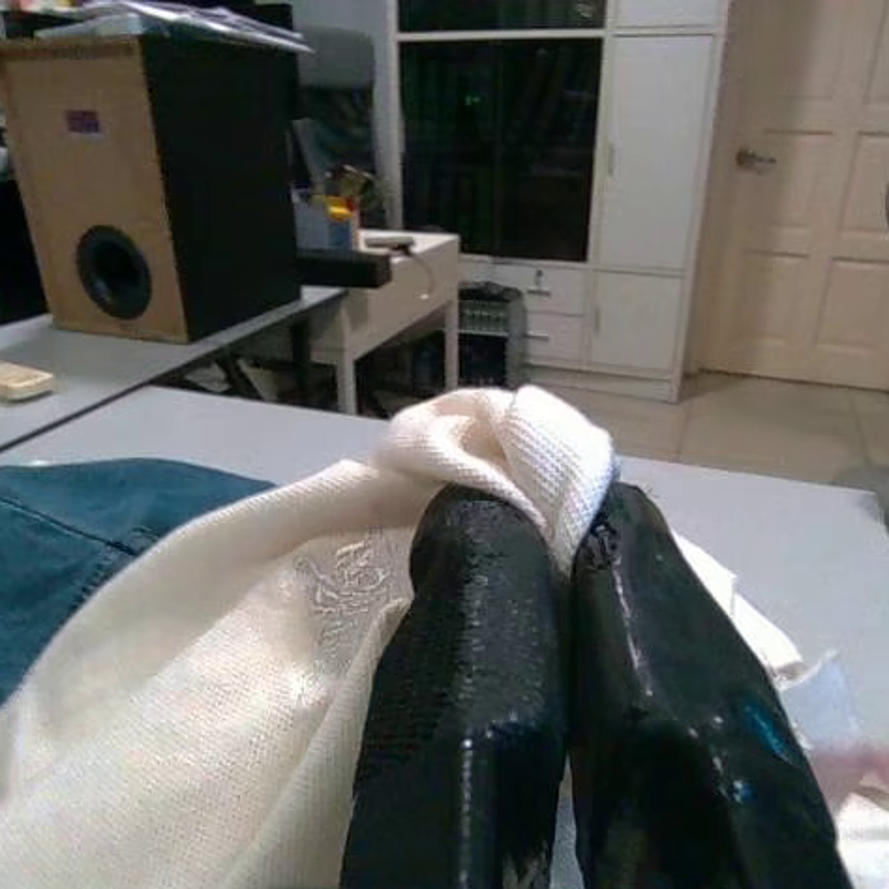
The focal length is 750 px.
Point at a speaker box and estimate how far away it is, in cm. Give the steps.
Location: (145, 139)
Edges: (140, 36), (150, 337)
Size in pixels = √((150 - 140)² + (337 - 36)²) = 301 px
Actual size ≈ 32.7 cm
Depth = focal length × actual size / size in pixels = 750 × 32.7 / 301 = 81.5 cm
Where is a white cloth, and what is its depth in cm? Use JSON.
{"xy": [165, 758], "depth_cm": 10.4}
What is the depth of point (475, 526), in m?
0.076
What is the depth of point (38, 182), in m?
0.874
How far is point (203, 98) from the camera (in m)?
0.848
